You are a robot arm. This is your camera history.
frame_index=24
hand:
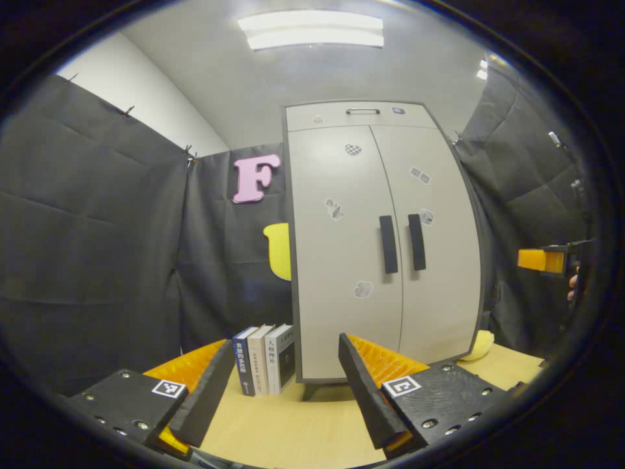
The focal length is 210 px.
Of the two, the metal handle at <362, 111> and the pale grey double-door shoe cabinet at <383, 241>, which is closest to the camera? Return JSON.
{"value": "pale grey double-door shoe cabinet"}
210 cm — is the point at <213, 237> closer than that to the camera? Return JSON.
{"value": true}
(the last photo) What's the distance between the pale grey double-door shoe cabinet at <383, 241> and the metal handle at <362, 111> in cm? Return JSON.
{"value_cm": 49.2}
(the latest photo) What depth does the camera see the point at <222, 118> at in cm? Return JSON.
{"value_cm": 205.1}
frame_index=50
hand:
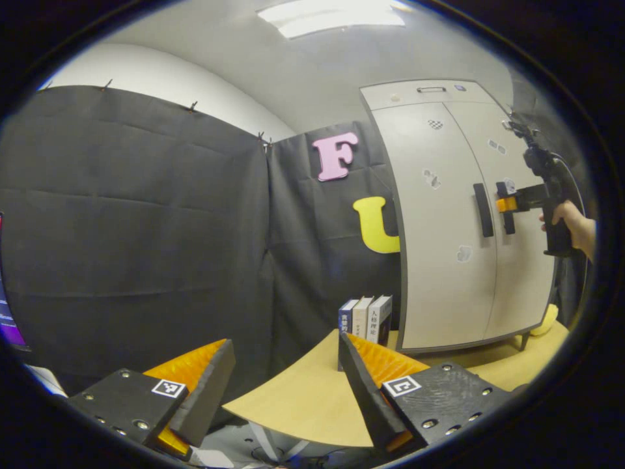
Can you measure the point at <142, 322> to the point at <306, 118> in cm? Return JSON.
{"value_cm": 301.3}
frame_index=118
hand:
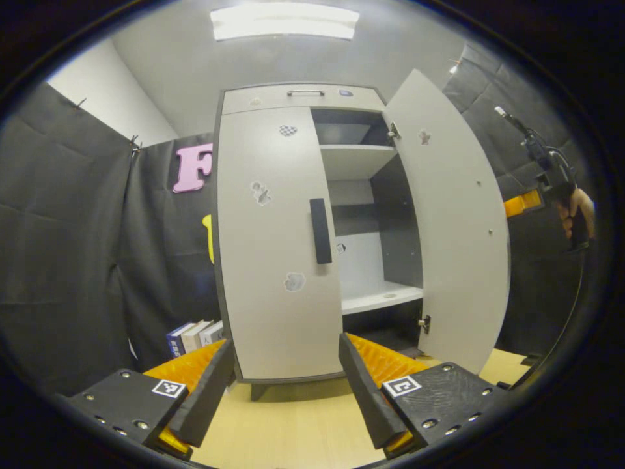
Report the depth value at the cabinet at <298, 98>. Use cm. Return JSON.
{"value_cm": 50.3}
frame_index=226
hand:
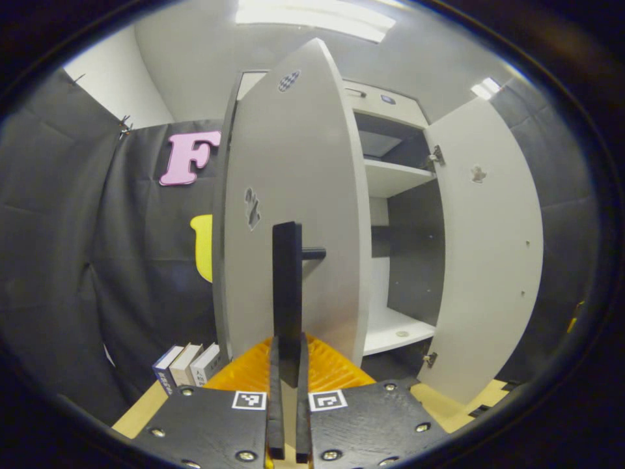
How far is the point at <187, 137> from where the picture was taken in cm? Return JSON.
{"value_cm": 61.1}
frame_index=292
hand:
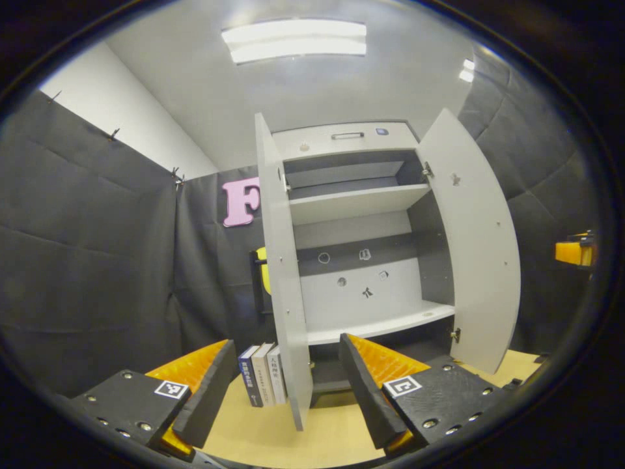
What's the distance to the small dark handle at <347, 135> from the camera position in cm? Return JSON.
{"value_cm": 63.1}
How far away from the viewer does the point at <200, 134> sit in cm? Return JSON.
{"value_cm": 198.8}
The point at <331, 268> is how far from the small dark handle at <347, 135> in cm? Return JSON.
{"value_cm": 54.4}
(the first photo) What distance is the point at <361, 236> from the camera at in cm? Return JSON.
{"value_cm": 49.4}
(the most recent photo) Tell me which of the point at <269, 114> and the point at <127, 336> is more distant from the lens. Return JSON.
{"value": "point at <269, 114>"}
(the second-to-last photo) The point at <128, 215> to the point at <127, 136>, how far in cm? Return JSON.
{"value_cm": 41.5}
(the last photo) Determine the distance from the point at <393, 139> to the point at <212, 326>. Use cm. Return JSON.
{"value_cm": 120.1}
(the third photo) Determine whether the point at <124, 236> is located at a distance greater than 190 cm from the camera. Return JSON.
{"value": false}
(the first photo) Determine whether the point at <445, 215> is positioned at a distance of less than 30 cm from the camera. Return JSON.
{"value": false}
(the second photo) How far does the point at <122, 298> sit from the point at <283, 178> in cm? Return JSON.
{"value_cm": 111.7}
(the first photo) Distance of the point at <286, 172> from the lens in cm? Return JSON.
{"value_cm": 54.8}
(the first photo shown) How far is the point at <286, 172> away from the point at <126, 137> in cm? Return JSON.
{"value_cm": 85.2}
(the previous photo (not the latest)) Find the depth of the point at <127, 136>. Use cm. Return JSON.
{"value_cm": 51.2}
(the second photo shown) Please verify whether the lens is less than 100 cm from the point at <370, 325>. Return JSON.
{"value": true}
